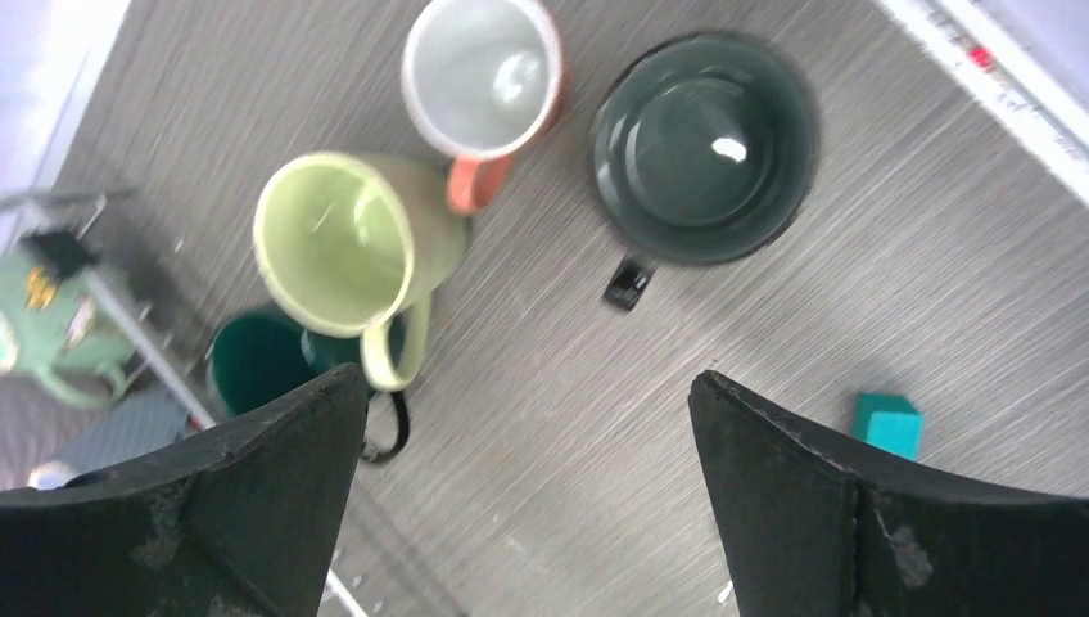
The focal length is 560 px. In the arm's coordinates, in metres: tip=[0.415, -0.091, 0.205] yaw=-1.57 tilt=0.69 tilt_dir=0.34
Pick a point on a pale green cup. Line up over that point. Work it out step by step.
Pale green cup: at (361, 238)
Spot straight below the gripper: (599, 296)
Offset right in the image ≈ -0.162 m
Offset up in the image ≈ 0.018 m
Image right, in the arm's axes = (cos(yaw), sin(yaw)) = (cos(-1.57), sin(-1.57)) = (0.001, -1.000)
Image up, in the arm's axes = (-sin(yaw), cos(yaw)) = (1.000, 0.001)
Move = offset right × image right + offset up × image up = -0.162 × (0.001, -1.000) + 0.018 × (1.000, 0.001) = (0.018, 0.162) m
Goal = tip + move = (0.415, -0.091) + (0.018, 0.162) = (0.433, 0.071) m
Length of the move = √(0.018² + 0.162²) = 0.163 m
Already lined up (within 0.02 m)? 0.163 ≥ 0.02, so no
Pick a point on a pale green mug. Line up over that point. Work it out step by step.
Pale green mug: at (62, 339)
Spot straight below the gripper: (599, 296)
Offset right in the image ≈ -0.328 m
Offset up in the image ≈ -0.042 m
Image right, in the arm's axes = (cos(yaw), sin(yaw)) = (cos(-1.57), sin(-1.57)) = (0.001, -1.000)
Image up, in the arm's axes = (-sin(yaw), cos(yaw)) = (1.000, 0.001)
Move = offset right × image right + offset up × image up = -0.328 × (0.001, -1.000) + (-0.042) × (1.000, 0.001) = (-0.042, 0.328) m
Goal = tip + move = (0.415, -0.091) + (-0.042, 0.328) = (0.373, 0.237) m
Length of the move = √((-0.042)² + 0.328²) = 0.331 m
Already lined up (within 0.02 m)? 0.331 ≥ 0.02, so no
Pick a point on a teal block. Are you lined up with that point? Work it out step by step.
Teal block: at (886, 417)
Spot straight below the gripper: (599, 296)
Offset right in the image ≈ 0.147 m
Offset up in the image ≈ -0.066 m
Image right, in the arm's axes = (cos(yaw), sin(yaw)) = (cos(-1.57), sin(-1.57)) = (0.001, -1.000)
Image up, in the arm's axes = (-sin(yaw), cos(yaw)) = (1.000, 0.001)
Move = offset right × image right + offset up × image up = 0.147 × (0.001, -1.000) + (-0.066) × (1.000, 0.001) = (-0.066, -0.147) m
Goal = tip + move = (0.415, -0.091) + (-0.066, -0.147) = (0.349, -0.238) m
Length of the move = √((-0.066)² + (-0.147)²) = 0.161 m
Lined up (within 0.02 m)? 0.161 ≥ 0.02, so no
